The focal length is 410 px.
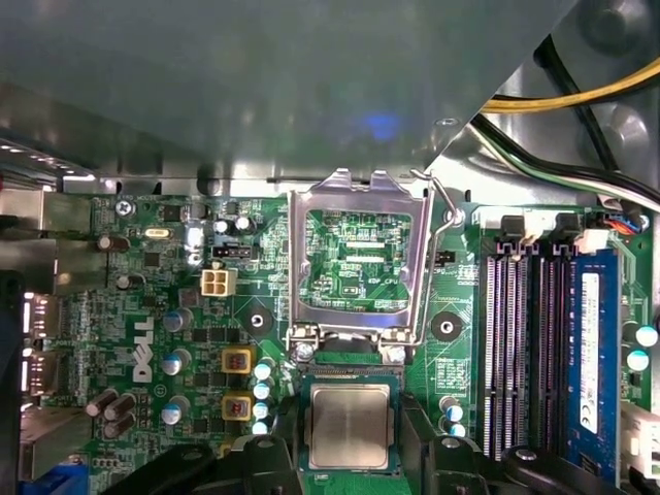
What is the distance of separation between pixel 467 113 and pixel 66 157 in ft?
0.441

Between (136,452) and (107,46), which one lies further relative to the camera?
(136,452)

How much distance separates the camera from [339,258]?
0.535 feet

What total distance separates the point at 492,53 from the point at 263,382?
0.136 meters

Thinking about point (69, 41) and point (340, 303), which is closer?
point (69, 41)

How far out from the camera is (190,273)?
0.542ft

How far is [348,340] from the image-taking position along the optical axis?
15.9 centimetres

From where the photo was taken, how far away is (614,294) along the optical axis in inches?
5.09

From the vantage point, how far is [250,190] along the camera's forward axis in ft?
0.564

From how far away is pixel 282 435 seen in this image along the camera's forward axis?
0.398 feet

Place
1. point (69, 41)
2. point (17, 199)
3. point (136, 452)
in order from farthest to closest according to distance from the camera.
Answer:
1. point (136, 452)
2. point (17, 199)
3. point (69, 41)

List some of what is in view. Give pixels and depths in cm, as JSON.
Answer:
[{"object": "green board", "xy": [134, 308], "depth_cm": 16.5}, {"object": "cpu", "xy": [351, 423], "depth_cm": 15.4}]

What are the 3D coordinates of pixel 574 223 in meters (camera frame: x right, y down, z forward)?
(0.086, -0.010, 0.143)

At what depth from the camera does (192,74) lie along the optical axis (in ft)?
0.245

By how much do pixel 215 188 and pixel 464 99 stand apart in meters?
0.117

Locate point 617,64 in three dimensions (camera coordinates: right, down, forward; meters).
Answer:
(0.123, -0.080, 0.172)

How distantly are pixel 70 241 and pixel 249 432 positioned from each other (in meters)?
0.098

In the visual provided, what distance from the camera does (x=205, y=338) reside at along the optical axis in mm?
163
